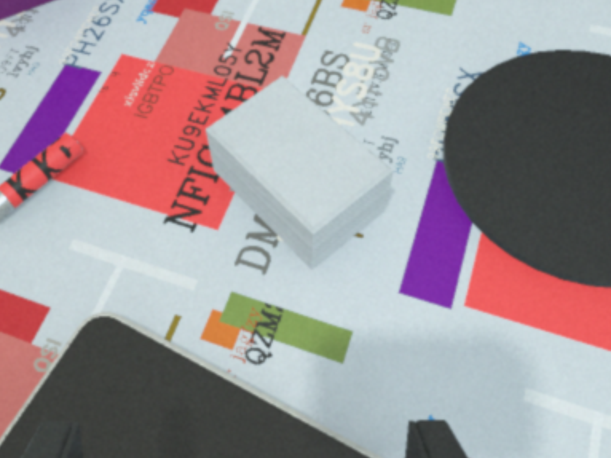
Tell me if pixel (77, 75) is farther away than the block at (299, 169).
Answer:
Yes.
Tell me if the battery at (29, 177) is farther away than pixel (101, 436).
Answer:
Yes.
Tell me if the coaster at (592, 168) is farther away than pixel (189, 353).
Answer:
Yes.
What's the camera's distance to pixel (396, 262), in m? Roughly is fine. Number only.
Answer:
0.24
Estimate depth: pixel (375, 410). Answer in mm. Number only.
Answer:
215
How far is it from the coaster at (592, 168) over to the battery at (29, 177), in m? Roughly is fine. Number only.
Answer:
0.21
